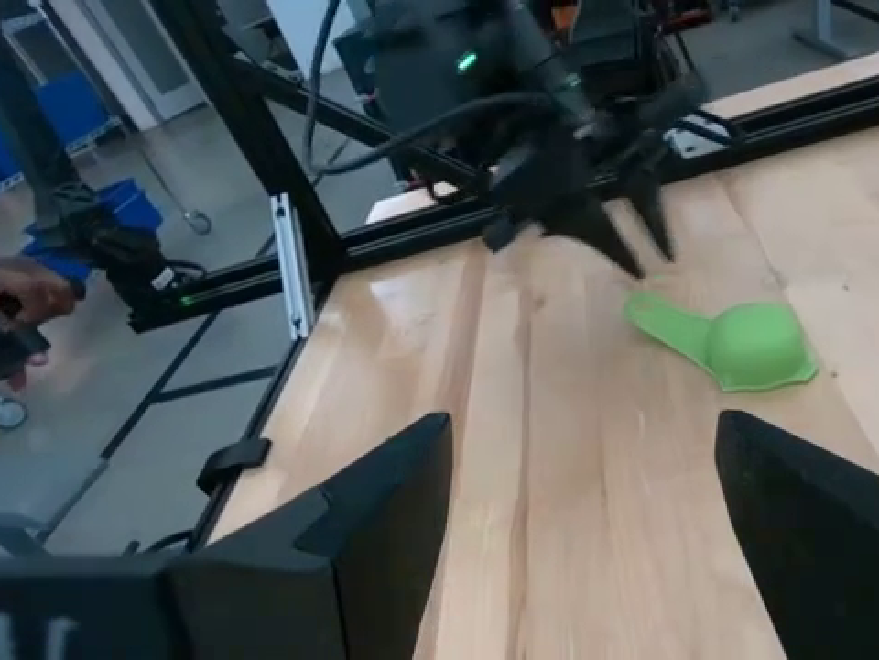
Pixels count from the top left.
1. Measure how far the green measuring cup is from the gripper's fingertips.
280 millimetres
